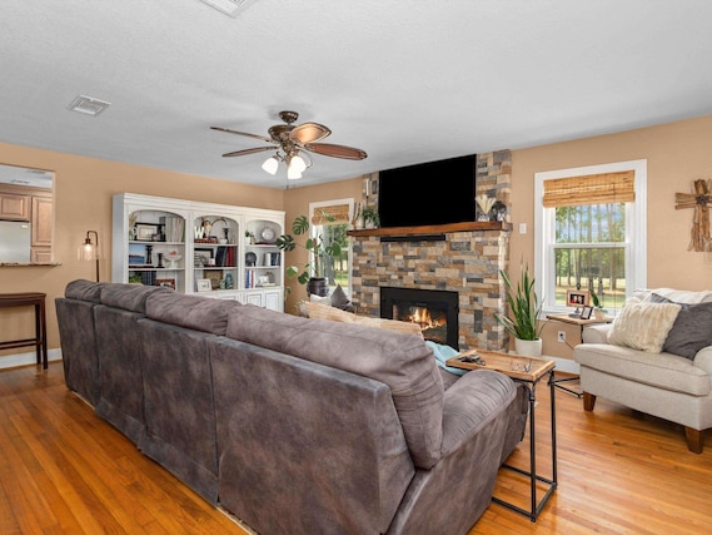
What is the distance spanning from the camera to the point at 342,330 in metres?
1.47

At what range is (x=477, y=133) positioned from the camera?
398 cm

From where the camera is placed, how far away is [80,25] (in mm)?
2182

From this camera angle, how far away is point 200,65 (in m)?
2.62

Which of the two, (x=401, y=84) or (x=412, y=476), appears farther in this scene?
(x=401, y=84)

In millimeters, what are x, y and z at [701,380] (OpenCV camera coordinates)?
(2150, 700, 2502)

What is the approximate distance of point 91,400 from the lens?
10.2 ft

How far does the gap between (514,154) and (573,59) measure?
6.96 ft

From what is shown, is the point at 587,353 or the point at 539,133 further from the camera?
the point at 539,133

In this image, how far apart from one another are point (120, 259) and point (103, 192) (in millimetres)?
887

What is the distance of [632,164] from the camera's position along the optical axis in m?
3.81

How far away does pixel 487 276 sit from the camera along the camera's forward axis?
4.59 meters

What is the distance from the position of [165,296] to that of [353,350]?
150 centimetres

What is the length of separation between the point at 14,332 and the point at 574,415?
565 cm

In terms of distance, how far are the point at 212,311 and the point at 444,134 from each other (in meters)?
3.03

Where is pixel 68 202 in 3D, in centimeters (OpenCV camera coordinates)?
(-341, -77, 490)

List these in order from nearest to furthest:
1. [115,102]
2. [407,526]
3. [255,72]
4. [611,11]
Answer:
[407,526] < [611,11] < [255,72] < [115,102]

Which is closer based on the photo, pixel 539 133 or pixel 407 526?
pixel 407 526

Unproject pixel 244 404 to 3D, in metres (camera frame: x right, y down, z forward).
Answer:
(-0.45, 0.55, 1.67)

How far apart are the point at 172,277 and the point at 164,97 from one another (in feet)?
10.5

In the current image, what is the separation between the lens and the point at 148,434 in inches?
95.4

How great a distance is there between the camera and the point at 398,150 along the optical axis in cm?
465

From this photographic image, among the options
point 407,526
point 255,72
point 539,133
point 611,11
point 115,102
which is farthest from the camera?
point 539,133
